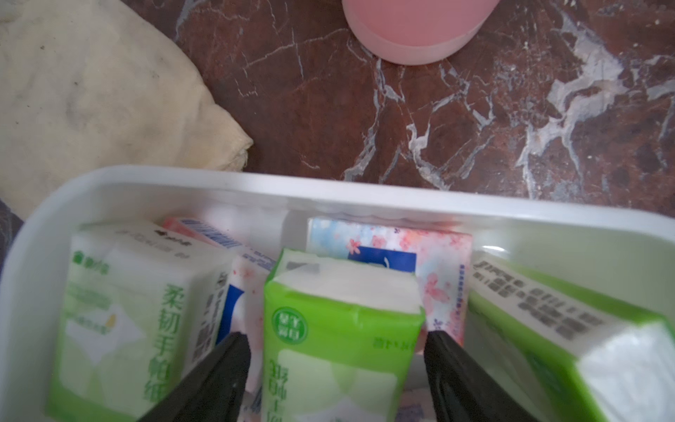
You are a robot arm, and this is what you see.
the storage box at (328, 186) vertical offset from gripper line, tool frame - Up 61 millimetres.
hand lateral shift for the storage box at (328, 186) - Left 2 millimetres.
the green-and-white pack at (339, 366) lateral offset from the jaws - Right 1 millimetre.
